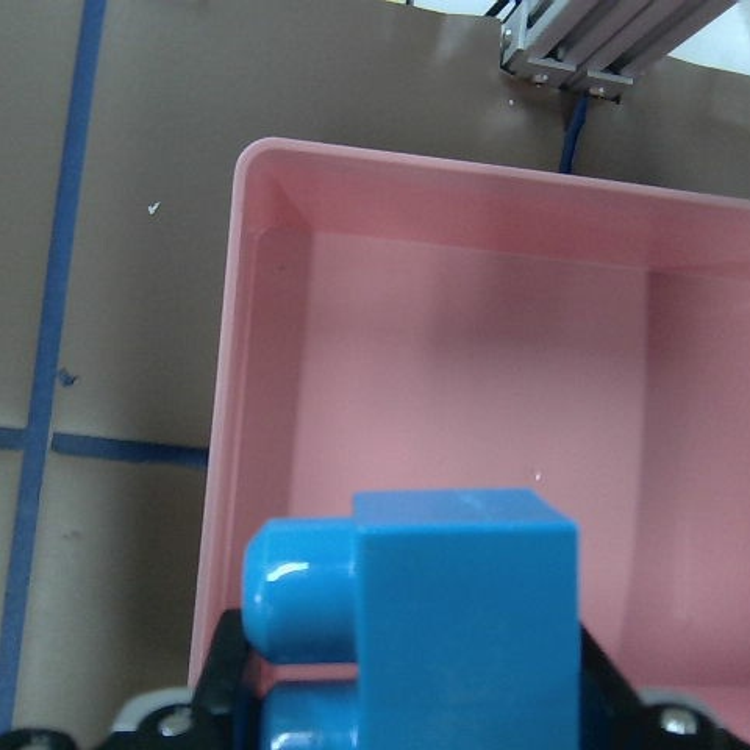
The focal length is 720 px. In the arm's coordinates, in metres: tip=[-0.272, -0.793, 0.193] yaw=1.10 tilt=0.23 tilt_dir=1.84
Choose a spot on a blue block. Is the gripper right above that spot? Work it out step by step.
Blue block: at (444, 589)
Spot straight below the gripper: (408, 637)
Offset right in the image: about -0.002 m
Offset up in the image: about 0.019 m
Image right, in the arm's axes = (cos(yaw), sin(yaw)) = (cos(1.10), sin(1.10)) = (0.454, 0.891)
Image up, in the arm's axes = (-sin(yaw), cos(yaw)) = (-0.891, 0.454)
Move = offset right * image right + offset up * image up = -0.002 * (0.454, 0.891) + 0.019 * (-0.891, 0.454) = (-0.018, 0.007) m
Goal = tip + move = (-0.272, -0.793) + (-0.018, 0.007) = (-0.290, -0.786) m
Distance to move = sqrt((-0.018)^2 + 0.007^2) = 0.019 m
Lined up (within 0.02 m)? 0.019 < 0.02, so yes
